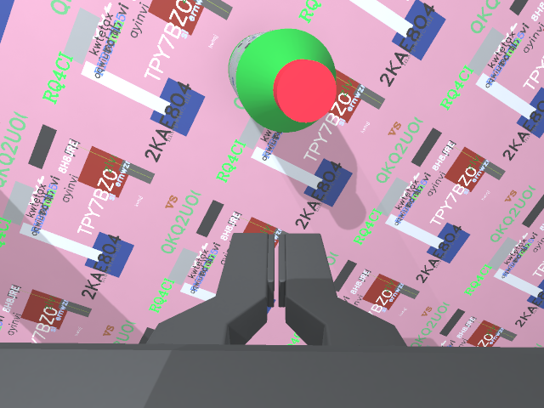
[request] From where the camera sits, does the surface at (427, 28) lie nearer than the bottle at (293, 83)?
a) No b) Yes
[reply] a
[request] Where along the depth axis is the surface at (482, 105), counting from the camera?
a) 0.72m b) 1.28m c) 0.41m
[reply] c
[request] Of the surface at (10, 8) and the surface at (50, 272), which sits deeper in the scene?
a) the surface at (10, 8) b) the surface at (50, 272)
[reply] b
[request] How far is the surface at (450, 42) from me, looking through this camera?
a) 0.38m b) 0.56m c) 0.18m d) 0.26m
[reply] a
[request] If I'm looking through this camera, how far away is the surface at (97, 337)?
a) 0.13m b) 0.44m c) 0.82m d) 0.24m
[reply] b
